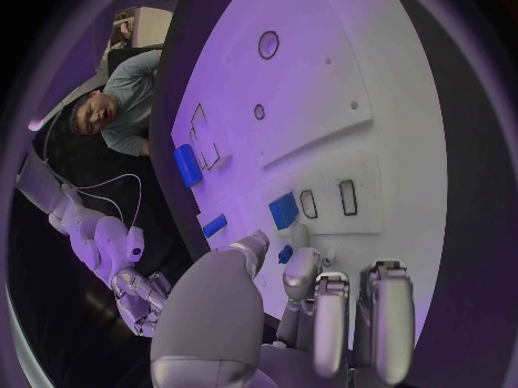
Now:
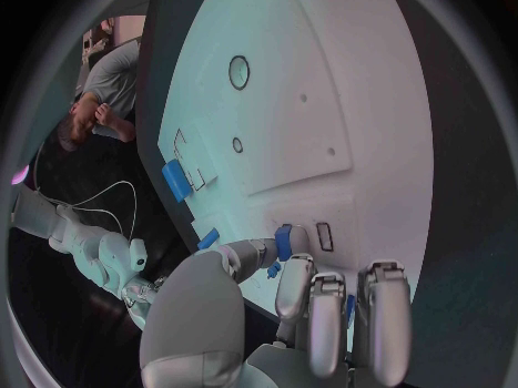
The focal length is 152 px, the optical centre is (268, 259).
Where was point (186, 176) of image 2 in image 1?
[198, 160]
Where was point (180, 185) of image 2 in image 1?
[190, 169]
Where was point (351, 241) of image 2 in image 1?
[375, 198]
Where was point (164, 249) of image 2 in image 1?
[165, 254]
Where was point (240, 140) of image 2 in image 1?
[262, 106]
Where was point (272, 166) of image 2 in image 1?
[294, 127]
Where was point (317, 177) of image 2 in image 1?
[340, 136]
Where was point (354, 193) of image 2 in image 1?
[376, 147]
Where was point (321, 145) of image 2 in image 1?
[344, 100]
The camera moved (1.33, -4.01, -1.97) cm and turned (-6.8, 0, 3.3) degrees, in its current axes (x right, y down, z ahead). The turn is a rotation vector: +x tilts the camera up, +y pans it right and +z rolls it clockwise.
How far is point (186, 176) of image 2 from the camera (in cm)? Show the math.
Match in image 1: (198, 160)
Lens distortion: too large to triangulate
Depth by eye ≈ 22.6 cm
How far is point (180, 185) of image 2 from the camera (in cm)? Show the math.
Match in image 1: (190, 169)
Lens distortion: too large to triangulate
Depth by eye ≈ 22.7 cm
